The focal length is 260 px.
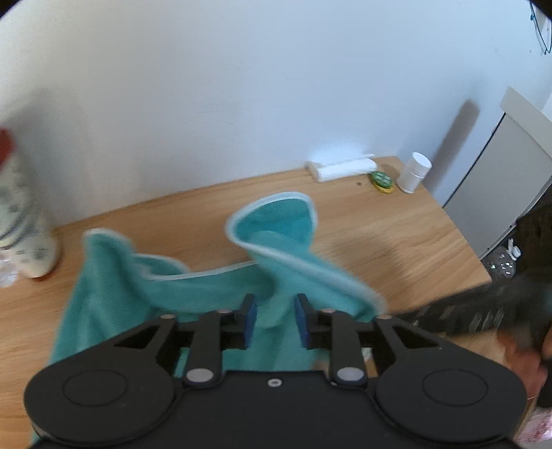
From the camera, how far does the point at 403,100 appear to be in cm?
38.8

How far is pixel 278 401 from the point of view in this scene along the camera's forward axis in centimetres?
4.9

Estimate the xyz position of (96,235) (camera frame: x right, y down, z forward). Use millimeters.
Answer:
(-161, 3, 191)

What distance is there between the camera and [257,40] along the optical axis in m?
0.228

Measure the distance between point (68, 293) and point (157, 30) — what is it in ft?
0.966

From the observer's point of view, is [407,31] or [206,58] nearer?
[206,58]

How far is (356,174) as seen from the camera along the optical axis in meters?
0.411

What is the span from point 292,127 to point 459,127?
1.762ft

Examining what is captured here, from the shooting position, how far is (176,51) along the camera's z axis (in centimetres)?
20.3

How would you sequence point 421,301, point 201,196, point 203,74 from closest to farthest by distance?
point 203,74, point 421,301, point 201,196

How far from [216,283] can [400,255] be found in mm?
240

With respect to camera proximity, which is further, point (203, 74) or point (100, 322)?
point (203, 74)

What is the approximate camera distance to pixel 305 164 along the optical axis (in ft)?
1.354

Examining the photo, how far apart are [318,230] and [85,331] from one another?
0.299 m

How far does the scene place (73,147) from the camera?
0.219 metres

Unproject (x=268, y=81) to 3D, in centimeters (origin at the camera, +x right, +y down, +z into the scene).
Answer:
(-1.0, -18.4, 27.8)

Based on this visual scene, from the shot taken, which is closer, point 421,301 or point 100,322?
point 100,322

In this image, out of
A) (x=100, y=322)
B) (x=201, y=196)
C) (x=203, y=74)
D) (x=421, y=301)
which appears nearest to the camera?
(x=100, y=322)

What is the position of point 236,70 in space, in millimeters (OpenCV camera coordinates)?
(-46, -183, 251)

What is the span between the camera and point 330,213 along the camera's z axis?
1.136 ft

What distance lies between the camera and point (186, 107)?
26.2 cm

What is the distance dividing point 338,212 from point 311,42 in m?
0.232

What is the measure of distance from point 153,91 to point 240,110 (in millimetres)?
113
